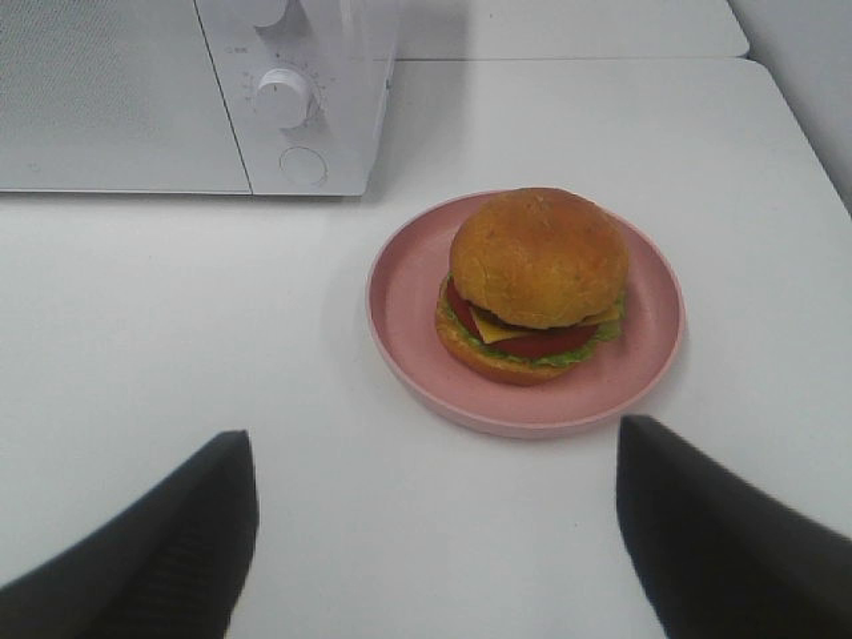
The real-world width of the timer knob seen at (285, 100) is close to 3.8 centimetres.
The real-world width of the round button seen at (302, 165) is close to 3.5 centimetres.
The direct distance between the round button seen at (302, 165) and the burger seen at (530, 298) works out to 23.4 centimetres.
